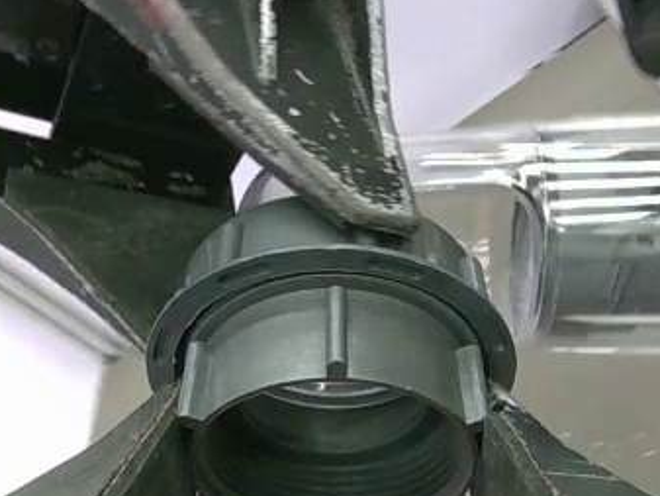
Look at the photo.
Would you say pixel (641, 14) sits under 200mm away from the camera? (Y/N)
N
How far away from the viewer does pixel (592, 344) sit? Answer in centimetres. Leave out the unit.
16.8
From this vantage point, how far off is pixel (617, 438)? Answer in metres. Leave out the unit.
0.442
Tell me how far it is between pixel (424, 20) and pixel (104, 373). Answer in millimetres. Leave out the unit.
599
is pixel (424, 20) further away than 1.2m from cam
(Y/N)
N
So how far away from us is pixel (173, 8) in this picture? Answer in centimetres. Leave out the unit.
13.2
